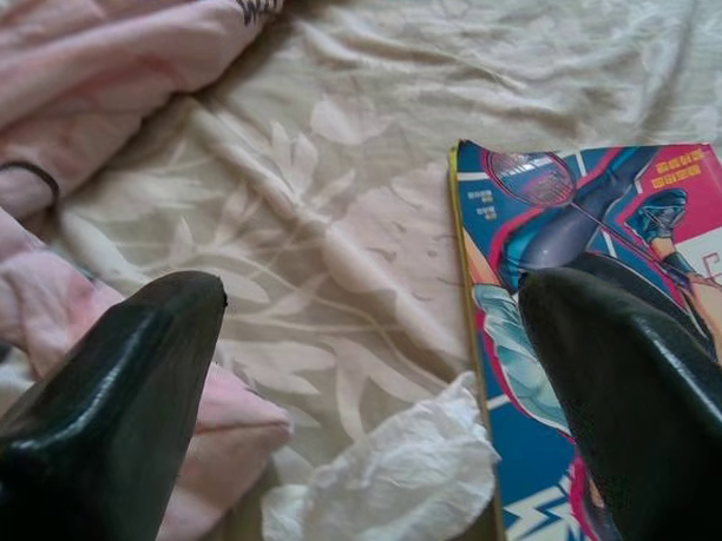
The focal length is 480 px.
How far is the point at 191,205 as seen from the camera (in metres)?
0.26

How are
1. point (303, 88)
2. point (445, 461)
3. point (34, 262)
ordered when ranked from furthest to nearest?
point (303, 88)
point (34, 262)
point (445, 461)

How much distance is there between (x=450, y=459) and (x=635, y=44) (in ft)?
1.05

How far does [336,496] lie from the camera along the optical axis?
0.17 meters

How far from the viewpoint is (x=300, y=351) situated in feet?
0.70

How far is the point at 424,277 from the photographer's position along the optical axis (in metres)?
0.23

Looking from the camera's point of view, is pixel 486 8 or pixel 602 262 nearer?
pixel 602 262

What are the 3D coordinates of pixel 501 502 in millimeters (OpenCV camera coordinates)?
(51, 84, 170)

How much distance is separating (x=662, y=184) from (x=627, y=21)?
0.17 m

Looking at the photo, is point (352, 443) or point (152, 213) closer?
point (352, 443)

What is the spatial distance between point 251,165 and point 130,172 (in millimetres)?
70

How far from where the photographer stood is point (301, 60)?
0.32 meters

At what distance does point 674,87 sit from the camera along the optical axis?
0.990ft

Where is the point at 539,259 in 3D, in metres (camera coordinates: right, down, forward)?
(0.086, -0.005, 0.226)

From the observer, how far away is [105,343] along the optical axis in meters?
0.07

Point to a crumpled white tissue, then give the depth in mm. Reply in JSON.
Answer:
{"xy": [385, 486], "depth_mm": 165}

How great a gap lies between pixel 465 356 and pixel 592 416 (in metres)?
0.13

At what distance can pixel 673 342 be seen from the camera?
0.06m
